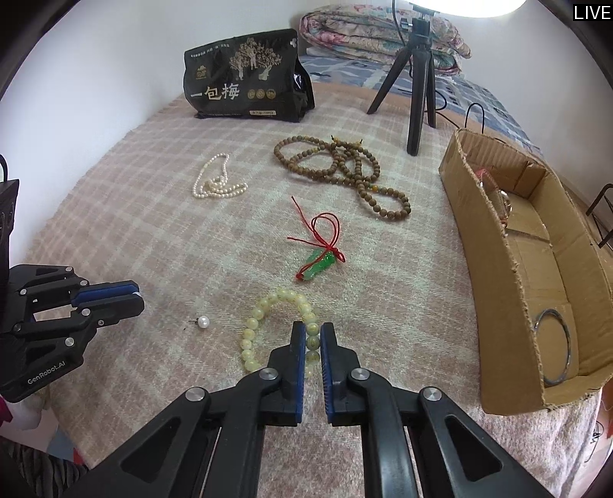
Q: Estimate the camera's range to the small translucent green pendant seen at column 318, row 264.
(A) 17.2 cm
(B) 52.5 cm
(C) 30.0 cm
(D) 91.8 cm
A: A
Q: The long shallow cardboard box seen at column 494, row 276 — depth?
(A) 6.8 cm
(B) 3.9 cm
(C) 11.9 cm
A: C
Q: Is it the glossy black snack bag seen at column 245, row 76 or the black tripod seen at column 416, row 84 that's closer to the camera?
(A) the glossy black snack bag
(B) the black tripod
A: B
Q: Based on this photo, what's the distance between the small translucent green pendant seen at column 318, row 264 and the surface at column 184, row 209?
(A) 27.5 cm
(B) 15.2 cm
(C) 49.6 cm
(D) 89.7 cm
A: B
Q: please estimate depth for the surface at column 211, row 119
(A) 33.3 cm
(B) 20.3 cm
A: A
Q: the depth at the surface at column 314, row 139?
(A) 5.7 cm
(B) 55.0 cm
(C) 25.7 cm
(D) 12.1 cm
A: C
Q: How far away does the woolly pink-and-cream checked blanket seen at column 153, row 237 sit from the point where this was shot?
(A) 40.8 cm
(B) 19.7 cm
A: B
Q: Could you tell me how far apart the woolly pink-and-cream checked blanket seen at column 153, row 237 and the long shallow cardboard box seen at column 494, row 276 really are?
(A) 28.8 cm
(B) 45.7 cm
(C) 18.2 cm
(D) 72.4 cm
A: A
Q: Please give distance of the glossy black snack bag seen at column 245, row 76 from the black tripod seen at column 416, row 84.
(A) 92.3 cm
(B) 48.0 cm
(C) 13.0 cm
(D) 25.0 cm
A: D
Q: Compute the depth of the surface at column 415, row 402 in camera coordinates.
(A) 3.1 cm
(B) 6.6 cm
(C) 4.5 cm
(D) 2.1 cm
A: B
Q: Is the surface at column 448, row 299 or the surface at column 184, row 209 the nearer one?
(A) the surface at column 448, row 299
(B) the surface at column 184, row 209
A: A
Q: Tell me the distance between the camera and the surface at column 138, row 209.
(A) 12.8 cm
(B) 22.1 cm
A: B
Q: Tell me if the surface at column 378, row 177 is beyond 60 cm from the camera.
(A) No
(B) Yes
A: A
